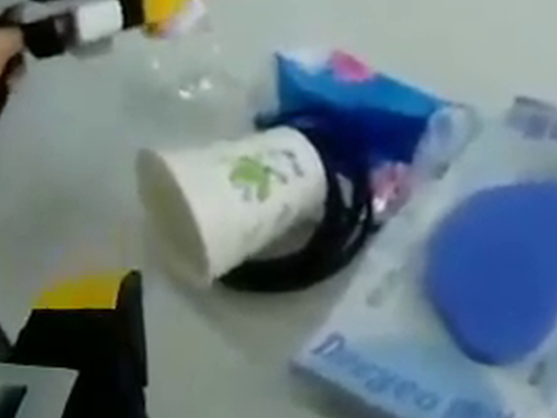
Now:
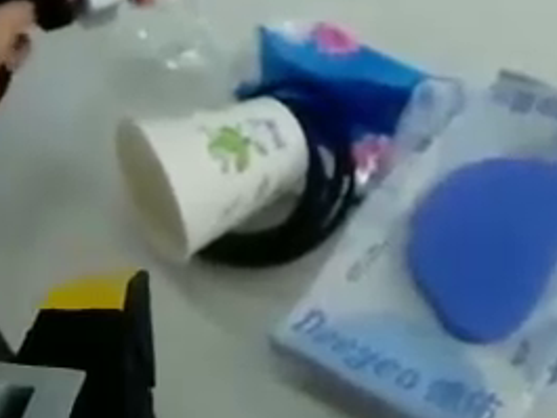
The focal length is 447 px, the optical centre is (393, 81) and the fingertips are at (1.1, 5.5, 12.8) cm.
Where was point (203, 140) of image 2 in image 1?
[224, 170]
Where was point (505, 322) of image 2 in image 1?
[522, 344]
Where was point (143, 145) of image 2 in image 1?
[165, 175]
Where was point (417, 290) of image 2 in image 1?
[435, 314]
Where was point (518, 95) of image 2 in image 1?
[532, 120]
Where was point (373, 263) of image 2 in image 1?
[392, 288]
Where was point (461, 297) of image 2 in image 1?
[478, 320]
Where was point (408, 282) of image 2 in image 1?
[427, 306]
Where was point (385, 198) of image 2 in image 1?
[403, 224]
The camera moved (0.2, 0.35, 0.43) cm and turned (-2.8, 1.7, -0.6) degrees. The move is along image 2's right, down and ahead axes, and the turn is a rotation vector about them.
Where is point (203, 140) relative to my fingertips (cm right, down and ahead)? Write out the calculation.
Match in image 1: (224, 170)
Lens distortion: too large to triangulate
Estimated depth: about 18.1 cm
Right of the camera: about -8.3 cm
Down from the camera: about 2.6 cm
From the fingertips = (right, down, depth) - fingertips = (-8.3, 2.6, 18.1) - (1.1, 5.5, 12.8) = (-9.4, -2.9, 5.3) cm
Between the fingers? no
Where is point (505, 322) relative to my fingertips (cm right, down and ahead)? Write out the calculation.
Match in image 1: (522, 344)
Lens distortion: too large to triangulate
Estimated depth: about 16.4 cm
Right of the camera: about 4.7 cm
Down from the camera: about 10.1 cm
From the fingertips = (right, down, depth) - fingertips = (4.7, 10.1, 16.4) - (1.1, 5.5, 12.8) = (3.6, 4.6, 3.6) cm
Between the fingers? no
